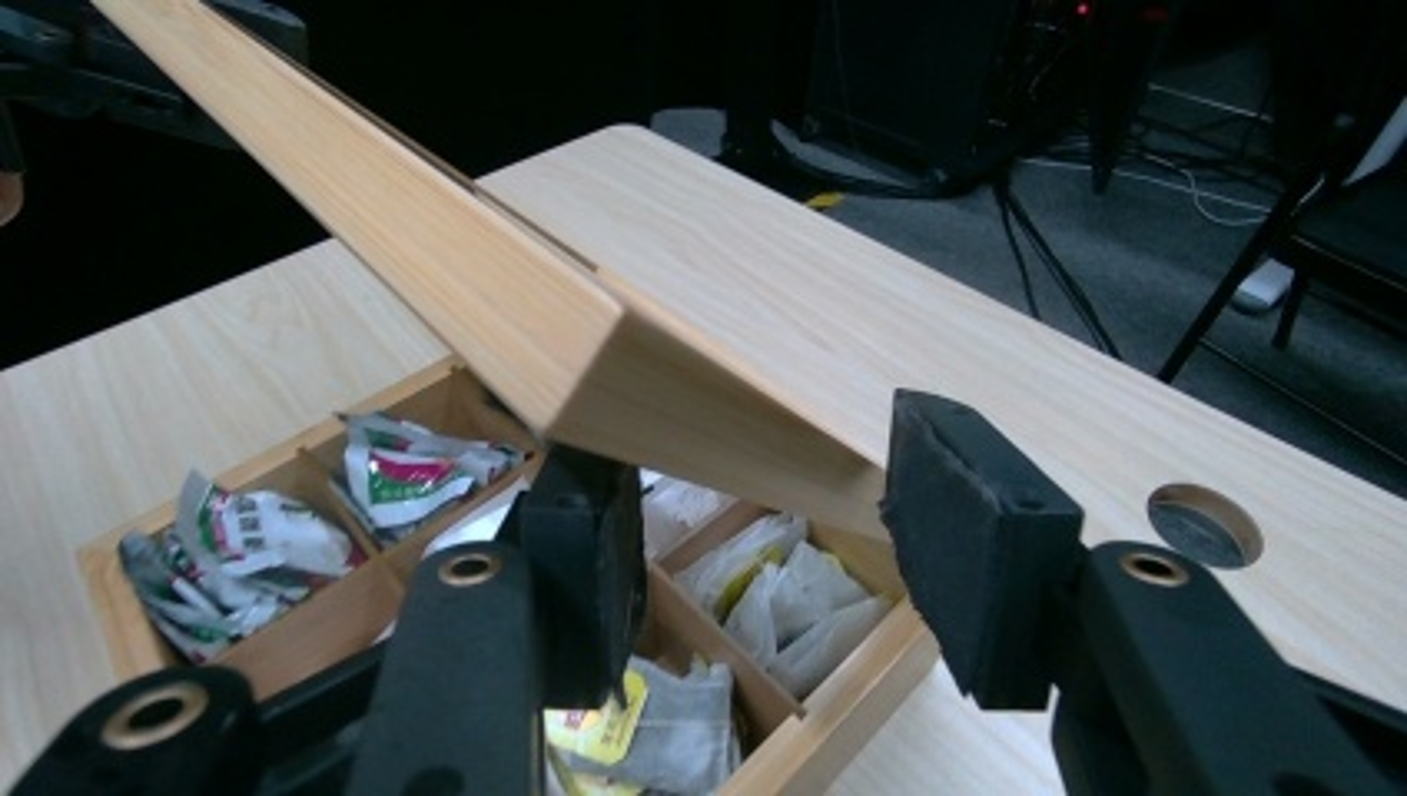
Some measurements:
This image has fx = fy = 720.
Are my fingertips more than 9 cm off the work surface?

Yes

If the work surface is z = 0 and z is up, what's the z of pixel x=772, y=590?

7.6 cm

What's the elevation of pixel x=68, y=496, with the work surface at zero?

0.0 cm

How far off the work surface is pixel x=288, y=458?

7.5 cm

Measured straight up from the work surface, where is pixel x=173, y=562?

6.9 cm

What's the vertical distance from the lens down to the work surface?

29.5 cm

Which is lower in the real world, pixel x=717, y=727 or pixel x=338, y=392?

Pixel x=338, y=392

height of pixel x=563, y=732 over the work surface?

6.2 cm

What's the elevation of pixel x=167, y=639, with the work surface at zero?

6.6 cm

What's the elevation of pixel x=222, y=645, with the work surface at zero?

7.4 cm

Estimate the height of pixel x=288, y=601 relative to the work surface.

6.9 cm

